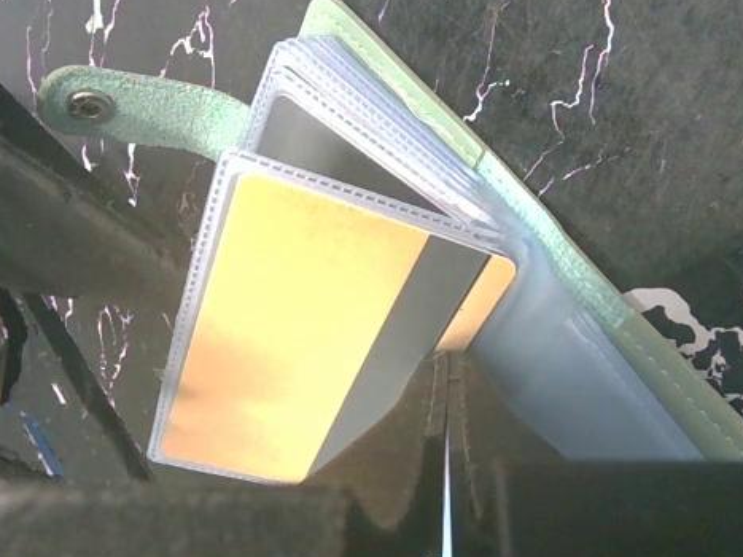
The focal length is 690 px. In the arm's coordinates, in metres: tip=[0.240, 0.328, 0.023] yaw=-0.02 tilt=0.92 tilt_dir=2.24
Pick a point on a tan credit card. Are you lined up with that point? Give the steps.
Tan credit card: pixel (342, 290)
Spot straight below the gripper: (455, 347)
Gap right in the image ≈ -0.006 m
Gap up in the image ≈ 0.017 m
Image right, in the arm's axes = (cos(yaw), sin(yaw)) = (cos(-0.02), sin(-0.02)) = (1.000, -0.020)
Image up, in the arm's axes = (-sin(yaw), cos(yaw)) = (0.020, 1.000)
Move = gap right * image right + gap up * image up = -0.006 * (1.000, -0.020) + 0.017 * (0.020, 1.000) = (-0.006, 0.017) m
Goal = tip + move = (0.240, 0.328) + (-0.006, 0.017) = (0.234, 0.345) m
Distance to move = sqrt((-0.006)^2 + 0.017^2) = 0.018 m
Lined up (within 0.02 m)? 0.018 < 0.02, so yes
